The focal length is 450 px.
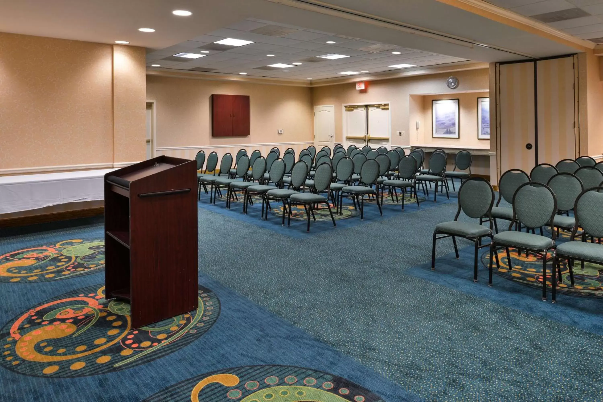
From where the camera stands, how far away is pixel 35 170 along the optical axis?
24.3 ft

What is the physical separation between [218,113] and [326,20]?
9073 mm

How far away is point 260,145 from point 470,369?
13642 millimetres

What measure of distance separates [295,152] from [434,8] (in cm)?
1191

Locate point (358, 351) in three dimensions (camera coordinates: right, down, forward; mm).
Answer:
(393, 1033, 3109)

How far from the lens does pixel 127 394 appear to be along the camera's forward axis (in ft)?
8.63

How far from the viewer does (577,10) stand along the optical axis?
661 cm

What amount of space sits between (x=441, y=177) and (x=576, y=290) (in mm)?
5591

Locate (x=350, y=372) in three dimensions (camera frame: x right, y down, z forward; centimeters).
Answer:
(31, 108, 283)

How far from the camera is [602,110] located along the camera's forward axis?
32.4ft

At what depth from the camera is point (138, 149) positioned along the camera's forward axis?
8375 mm

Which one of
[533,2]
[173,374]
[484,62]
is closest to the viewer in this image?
[173,374]

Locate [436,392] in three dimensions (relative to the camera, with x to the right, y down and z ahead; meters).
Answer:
(0.78, 1.10, 2.60)

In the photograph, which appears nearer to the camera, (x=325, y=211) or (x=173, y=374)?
(x=173, y=374)

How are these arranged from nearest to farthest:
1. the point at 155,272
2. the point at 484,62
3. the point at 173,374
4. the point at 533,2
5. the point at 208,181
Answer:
the point at 173,374 < the point at 155,272 < the point at 533,2 < the point at 208,181 < the point at 484,62

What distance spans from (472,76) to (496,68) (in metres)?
2.25

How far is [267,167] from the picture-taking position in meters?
10.0

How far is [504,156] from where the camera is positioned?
413 inches

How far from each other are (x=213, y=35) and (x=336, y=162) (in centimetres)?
402

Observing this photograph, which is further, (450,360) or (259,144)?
(259,144)

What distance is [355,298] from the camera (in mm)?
4117

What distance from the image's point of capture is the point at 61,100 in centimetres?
755

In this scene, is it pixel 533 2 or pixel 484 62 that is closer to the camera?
pixel 533 2
